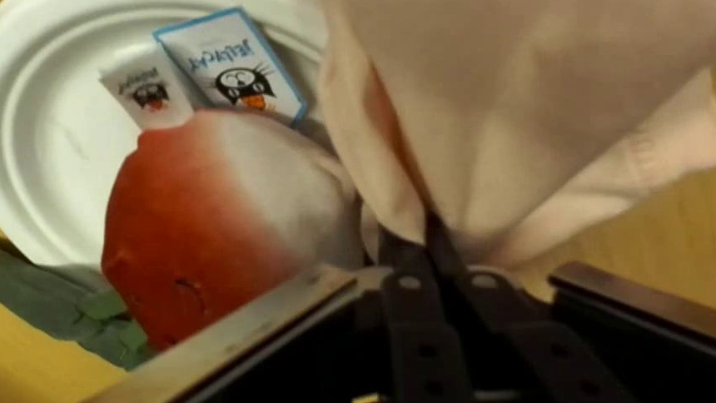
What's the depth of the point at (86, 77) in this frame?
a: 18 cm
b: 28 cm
a: 18 cm
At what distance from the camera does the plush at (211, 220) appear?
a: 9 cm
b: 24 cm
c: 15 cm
c: 15 cm
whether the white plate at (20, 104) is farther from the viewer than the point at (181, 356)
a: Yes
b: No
a: Yes
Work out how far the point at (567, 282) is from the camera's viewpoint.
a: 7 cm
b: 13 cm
b: 13 cm
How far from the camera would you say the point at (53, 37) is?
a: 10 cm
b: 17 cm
b: 17 cm
